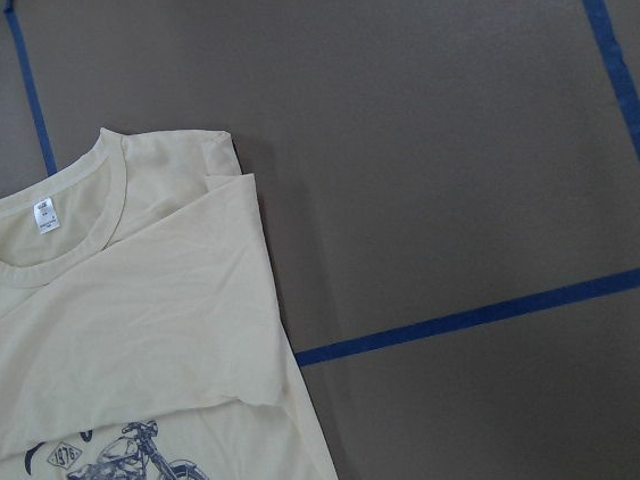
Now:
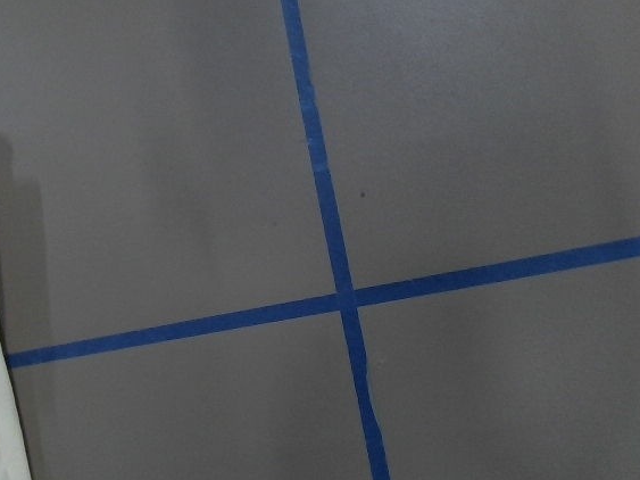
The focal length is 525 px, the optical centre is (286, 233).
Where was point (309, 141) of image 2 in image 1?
[618, 106]
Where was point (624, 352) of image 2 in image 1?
out of view
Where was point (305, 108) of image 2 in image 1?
[608, 72]
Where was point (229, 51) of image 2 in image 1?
[509, 25]
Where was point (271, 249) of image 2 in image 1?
[584, 223]
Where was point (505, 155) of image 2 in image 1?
out of view
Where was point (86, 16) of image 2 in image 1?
[341, 11]
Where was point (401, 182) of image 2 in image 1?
out of view
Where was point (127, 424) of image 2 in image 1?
[435, 413]
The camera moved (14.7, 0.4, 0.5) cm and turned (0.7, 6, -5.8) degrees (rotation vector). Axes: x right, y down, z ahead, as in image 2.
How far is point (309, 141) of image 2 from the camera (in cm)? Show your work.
In image 1: (618, 106)
Lens distortion: small
Without the rotation = (618, 106) rotated by (-0.7, -6, 5.8) degrees = (555, 149)
Shift in x = 555 - 309 = 246 px
Pixels from centre = 555 - 286 = 269 px
Depth = (focal length * move right - pixels from centre * move ahead) / shift = (525 * 14.7 - 269 * 0.5) / 246 = (7717.5 - 134.5) / 246 = 7583 / 246 = 30.8 cm
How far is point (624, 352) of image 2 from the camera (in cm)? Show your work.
In image 1: out of view, so can't triangulate
Depth by eye ~ 26.5 cm
